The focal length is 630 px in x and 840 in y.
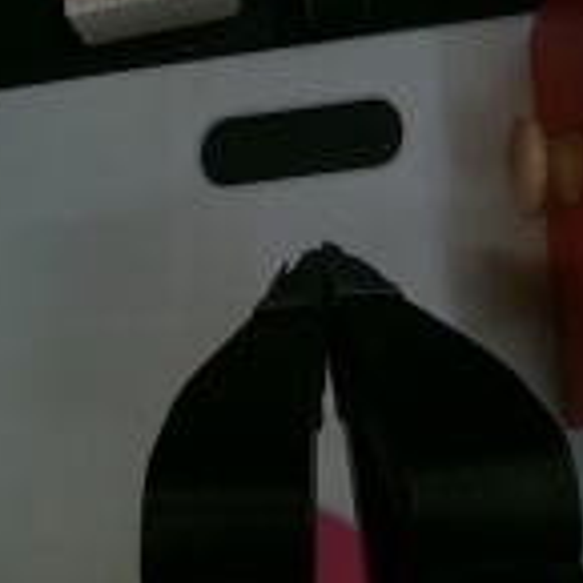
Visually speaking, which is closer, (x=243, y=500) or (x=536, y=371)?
(x=243, y=500)

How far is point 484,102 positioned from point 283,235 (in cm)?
8.1

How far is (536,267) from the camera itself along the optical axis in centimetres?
21.3

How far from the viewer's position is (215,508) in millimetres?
73

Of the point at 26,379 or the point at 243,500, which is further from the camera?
the point at 26,379

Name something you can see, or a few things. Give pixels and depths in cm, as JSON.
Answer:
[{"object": "white cutting board", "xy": [122, 303], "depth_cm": 22.6}]

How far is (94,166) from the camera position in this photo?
0.234 meters

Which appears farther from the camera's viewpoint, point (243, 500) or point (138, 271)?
point (138, 271)

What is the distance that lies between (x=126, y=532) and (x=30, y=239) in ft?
0.287

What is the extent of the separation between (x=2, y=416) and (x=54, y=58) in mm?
104

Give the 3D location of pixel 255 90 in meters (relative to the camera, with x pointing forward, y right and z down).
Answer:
(0.232, -0.014, -0.057)

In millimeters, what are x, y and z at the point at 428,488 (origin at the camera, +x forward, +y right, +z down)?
(74, 16, 17)

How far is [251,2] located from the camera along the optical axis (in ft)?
0.782

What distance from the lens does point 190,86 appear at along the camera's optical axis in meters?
0.235

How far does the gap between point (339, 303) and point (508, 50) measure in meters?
0.147

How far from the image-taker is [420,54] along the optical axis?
0.747 feet

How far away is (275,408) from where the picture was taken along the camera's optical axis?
0.085 meters

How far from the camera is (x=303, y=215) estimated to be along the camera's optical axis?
224mm
